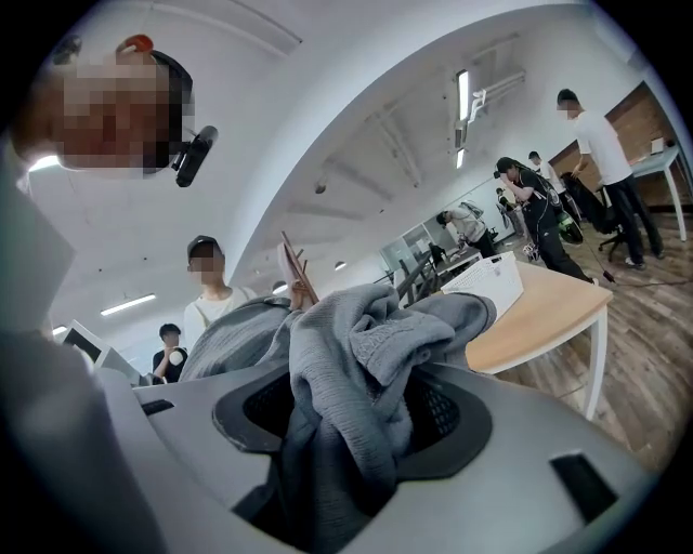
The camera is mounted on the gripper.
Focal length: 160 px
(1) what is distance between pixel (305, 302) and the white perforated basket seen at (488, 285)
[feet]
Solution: Roughly 2.9ft in a straight line.
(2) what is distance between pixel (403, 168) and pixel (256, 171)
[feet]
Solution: Roughly 13.1ft in a straight line.
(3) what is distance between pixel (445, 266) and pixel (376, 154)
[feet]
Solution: Roughly 8.8ft in a straight line.
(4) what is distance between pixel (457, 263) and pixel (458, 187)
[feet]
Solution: Roughly 14.9ft in a straight line.
